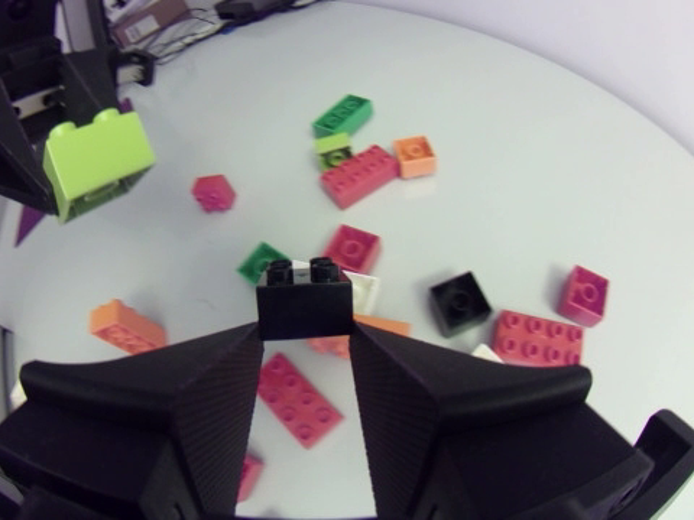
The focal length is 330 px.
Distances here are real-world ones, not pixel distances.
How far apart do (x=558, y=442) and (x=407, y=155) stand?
0.265 metres

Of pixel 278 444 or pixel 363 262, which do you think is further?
pixel 363 262

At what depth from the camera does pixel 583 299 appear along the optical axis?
180mm

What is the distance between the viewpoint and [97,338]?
0.251 meters

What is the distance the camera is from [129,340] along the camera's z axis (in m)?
0.208

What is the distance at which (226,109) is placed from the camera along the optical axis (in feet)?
1.341

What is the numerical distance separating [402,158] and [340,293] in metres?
0.199

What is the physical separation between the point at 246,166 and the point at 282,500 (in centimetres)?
31.1

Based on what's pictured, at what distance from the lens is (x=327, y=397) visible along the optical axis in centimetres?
20.1

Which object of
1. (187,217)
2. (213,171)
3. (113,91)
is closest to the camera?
(113,91)

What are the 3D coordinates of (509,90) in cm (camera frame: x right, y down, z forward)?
(20.6, -20.3, 33.0)

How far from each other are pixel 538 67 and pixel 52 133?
1.720 feet

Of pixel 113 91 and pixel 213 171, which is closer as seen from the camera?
pixel 113 91

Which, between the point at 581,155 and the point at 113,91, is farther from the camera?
the point at 581,155

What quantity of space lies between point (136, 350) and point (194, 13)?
52.36 inches

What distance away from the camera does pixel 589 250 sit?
0.708 feet

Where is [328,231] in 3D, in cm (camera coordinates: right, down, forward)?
(-1.5, -2.3, 26.8)

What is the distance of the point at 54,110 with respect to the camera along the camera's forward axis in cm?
10.3

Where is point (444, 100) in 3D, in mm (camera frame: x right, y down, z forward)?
(116, -180, 334)

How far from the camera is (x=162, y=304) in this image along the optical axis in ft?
0.849

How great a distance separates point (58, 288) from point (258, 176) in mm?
302

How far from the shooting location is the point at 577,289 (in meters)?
0.183

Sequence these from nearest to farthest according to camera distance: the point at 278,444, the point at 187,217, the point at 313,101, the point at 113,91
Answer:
the point at 113,91 < the point at 278,444 < the point at 187,217 < the point at 313,101
